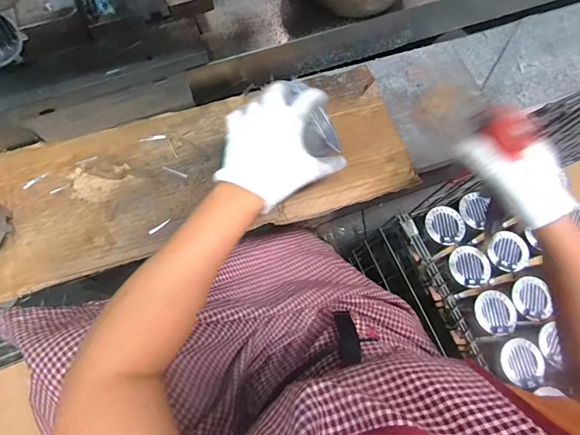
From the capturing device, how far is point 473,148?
0.39 metres

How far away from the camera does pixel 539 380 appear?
696mm

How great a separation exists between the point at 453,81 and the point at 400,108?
4.14 inches

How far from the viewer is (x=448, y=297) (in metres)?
0.79

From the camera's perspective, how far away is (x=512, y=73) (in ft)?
2.23

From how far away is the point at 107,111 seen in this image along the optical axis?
520mm

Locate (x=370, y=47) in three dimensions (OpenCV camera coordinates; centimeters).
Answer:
(13.3, -28.0, 62.2)

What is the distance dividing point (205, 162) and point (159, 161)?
0.211 ft

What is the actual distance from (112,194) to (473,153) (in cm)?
44.9

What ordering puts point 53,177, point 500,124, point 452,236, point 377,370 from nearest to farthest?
point 377,370, point 500,124, point 53,177, point 452,236

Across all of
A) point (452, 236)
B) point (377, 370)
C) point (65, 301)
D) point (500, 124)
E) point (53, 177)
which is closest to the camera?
point (377, 370)

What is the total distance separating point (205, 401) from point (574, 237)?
432 millimetres

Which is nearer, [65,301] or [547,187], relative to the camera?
[547,187]

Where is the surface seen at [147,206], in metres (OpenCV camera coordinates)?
(-0.193, -0.016, 0.510)

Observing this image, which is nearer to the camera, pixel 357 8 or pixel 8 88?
pixel 8 88

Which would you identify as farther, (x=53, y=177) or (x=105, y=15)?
(x=53, y=177)

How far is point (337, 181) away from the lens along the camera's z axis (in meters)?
0.52

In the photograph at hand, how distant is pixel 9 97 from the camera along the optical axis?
0.46 metres

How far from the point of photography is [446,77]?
1.961 feet

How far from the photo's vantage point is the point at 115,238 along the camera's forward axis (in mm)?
492

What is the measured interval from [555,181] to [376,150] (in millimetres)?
220

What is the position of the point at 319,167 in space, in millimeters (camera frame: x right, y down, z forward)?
(34, -58, 440)

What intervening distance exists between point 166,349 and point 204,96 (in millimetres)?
401
